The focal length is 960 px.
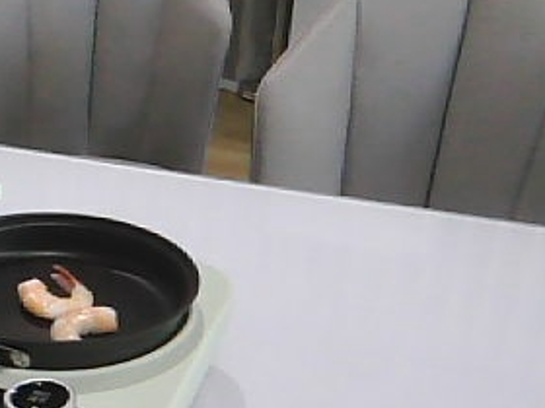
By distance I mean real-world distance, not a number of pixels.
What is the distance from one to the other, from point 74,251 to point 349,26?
81.5 cm

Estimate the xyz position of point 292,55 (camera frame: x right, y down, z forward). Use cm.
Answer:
(2.5, -19.5, 129.1)

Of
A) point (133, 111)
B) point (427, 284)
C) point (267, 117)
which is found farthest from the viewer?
point (133, 111)

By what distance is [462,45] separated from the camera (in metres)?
1.341

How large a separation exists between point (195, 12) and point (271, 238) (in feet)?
3.228

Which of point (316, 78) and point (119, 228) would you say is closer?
point (119, 228)

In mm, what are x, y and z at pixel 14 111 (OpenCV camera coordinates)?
(-478, -174, 1753)

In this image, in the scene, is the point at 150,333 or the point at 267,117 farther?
the point at 267,117

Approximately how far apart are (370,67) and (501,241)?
0.531 metres

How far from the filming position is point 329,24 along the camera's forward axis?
51.56 inches

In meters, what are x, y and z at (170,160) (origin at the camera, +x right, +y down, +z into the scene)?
(-0.191, -0.083, 1.800)

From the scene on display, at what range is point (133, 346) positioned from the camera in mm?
469

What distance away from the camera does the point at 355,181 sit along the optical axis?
1352mm

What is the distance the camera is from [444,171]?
1346 mm

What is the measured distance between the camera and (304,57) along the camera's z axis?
4.240ft

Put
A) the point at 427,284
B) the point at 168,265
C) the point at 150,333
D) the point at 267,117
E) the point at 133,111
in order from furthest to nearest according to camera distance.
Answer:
the point at 133,111, the point at 267,117, the point at 427,284, the point at 168,265, the point at 150,333

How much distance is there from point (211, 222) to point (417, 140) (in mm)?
592

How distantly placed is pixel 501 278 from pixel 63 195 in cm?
37.2

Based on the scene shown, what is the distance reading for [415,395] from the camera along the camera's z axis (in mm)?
599

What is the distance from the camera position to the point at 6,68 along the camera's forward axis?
67.65 inches

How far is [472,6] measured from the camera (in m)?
1.338

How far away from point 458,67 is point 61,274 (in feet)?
2.942
